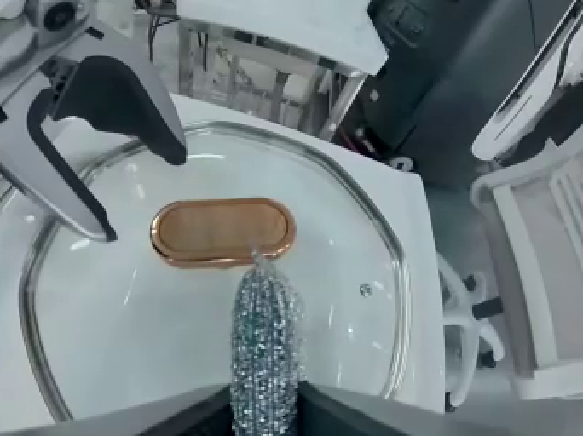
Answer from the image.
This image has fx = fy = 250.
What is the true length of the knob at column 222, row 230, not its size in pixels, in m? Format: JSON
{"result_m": 0.075}
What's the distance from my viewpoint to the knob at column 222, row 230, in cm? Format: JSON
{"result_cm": 12.9}
